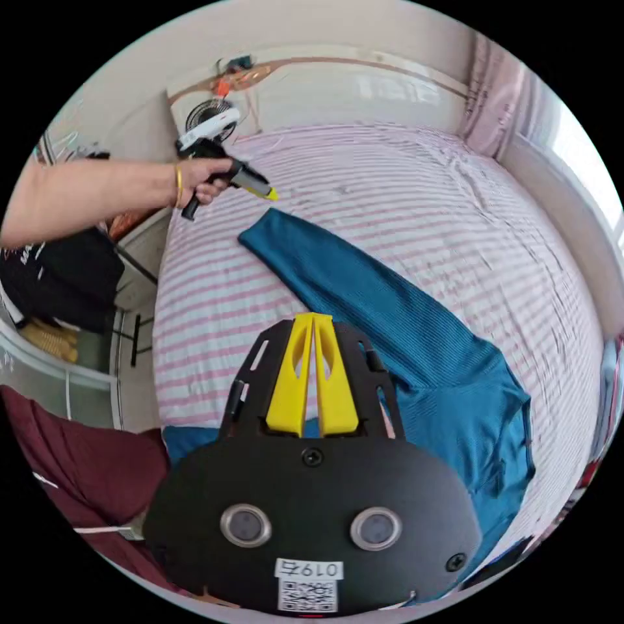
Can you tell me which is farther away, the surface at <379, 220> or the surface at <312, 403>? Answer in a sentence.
The surface at <379, 220> lies farther out.

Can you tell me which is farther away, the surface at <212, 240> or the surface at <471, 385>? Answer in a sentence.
The surface at <212, 240> lies farther out.

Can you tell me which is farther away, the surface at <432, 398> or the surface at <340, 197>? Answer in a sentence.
The surface at <340, 197> lies farther out.

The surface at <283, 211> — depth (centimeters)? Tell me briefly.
About 43.5cm from the camera.

